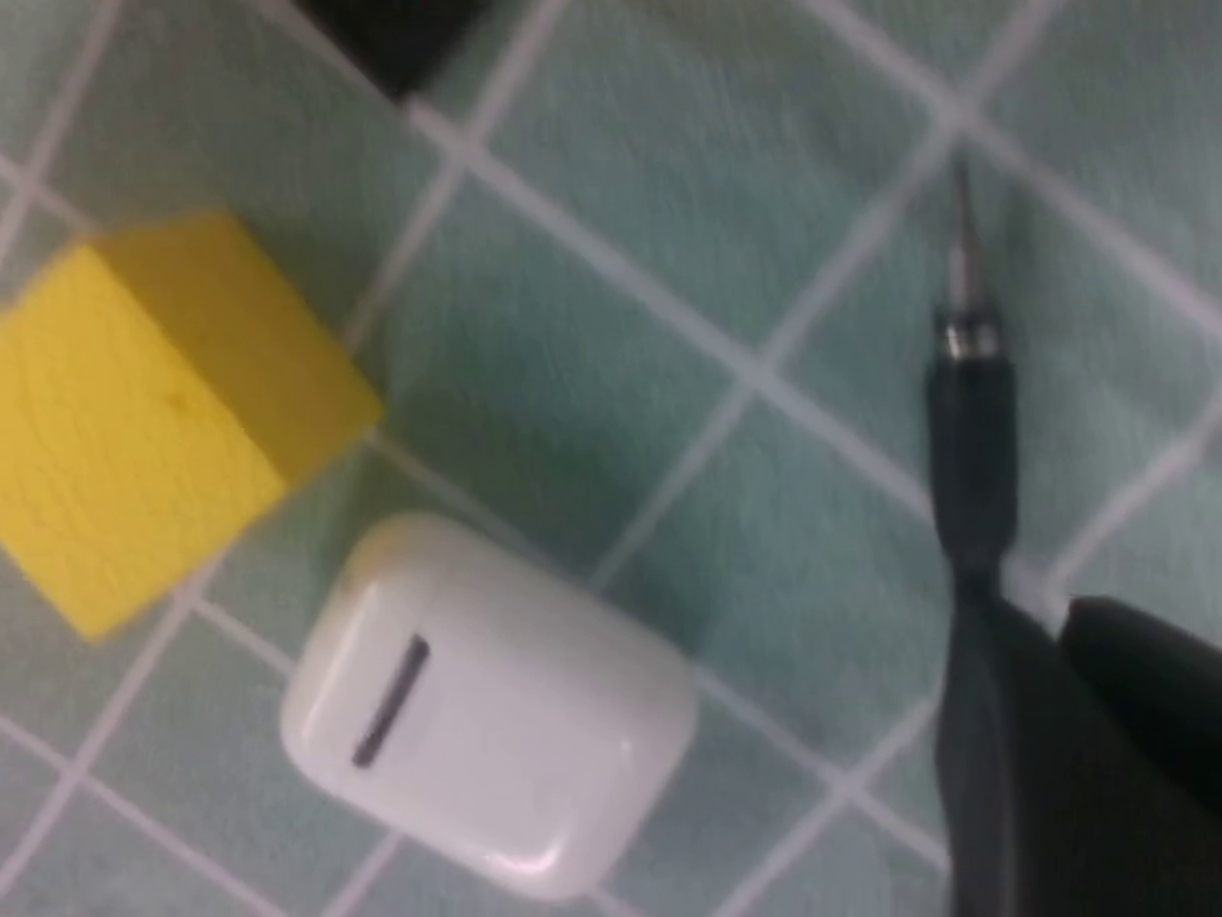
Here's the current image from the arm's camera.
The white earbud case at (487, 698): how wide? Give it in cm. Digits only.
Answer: 5.9
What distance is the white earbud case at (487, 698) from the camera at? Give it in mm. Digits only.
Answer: 171
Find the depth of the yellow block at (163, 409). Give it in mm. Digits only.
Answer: 155
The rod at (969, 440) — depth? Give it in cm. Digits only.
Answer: 17.1
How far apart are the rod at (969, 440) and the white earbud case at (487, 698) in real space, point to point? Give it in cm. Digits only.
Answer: 8.1
